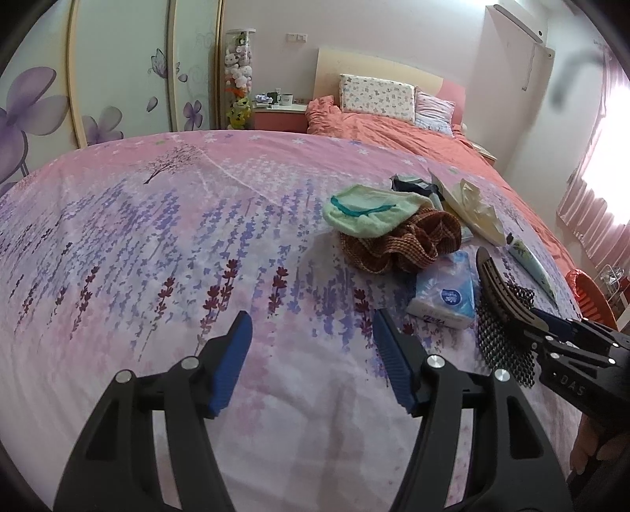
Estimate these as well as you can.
Prompt: What distance is the point at column 284, row 440 from the camera at? No need to be exact. Say it as you would aloud.
Response: One hundred one millimetres

Prompt: Can you tell how far the point at column 453, row 153 is from the camera? No need to be exact. Say it as you would aloud.
Response: One thousand four hundred ten millimetres

Prompt: How far is the point at column 319, row 321 from me, looking through this camera? No need to be exact. Say it as you would aloud.
Response: One hundred fifty-four millimetres

Prompt: Distance of the point at column 294, row 405 from the lens? No need to be exact. Say it as you would aloud.
Response: One hundred sixteen millimetres

Prompt: What distance separates the point at column 232, row 253 from the point at column 280, row 153? No need to be exact. Say it as you would aloud.
Response: Two hundred ten millimetres

